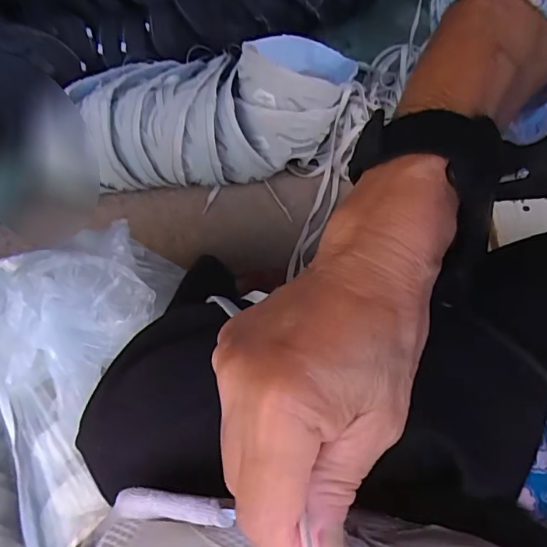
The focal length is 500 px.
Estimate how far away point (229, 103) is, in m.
0.594
